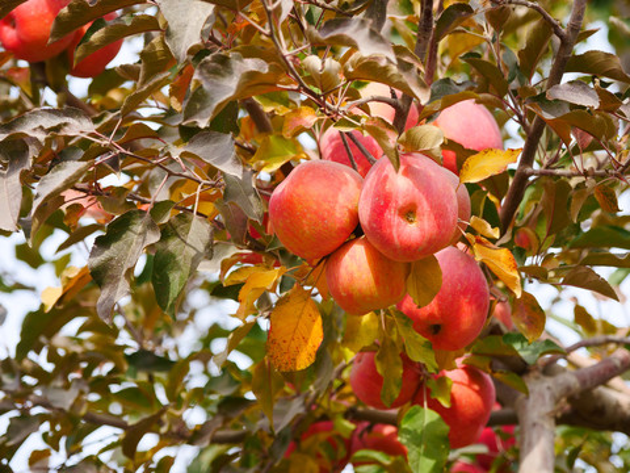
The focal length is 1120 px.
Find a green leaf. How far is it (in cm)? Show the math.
Location: (120, 256)
Edges: (99, 315), (139, 210)
Apparent size = √((139 - 99)² + (315 - 210)²) = 112 px
True size ≈ 8.1 cm
Depth = focal length × true size / apparent size = 1120 × 8.1 / 112 = 81.0 cm
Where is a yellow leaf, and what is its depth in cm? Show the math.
Location: (294, 331)
Edges: (288, 371), (299, 287)
Apparent size = √((299 - 288)² + (371 - 287)²) = 85 px
True size ≈ 6.3 cm
Depth = focal length × true size / apparent size = 1120 × 6.3 / 85 = 83.0 cm
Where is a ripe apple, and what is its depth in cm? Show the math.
Location: (408, 208)
Edges: (403, 154), (414, 260)
Apparent size = √((414 - 403)² + (260 - 154)²) = 107 px
True size ≈ 7.2 cm
Depth = focal length × true size / apparent size = 1120 × 7.2 / 107 = 75.4 cm
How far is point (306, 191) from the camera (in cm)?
78.1
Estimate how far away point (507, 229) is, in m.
0.997
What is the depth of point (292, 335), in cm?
82.5
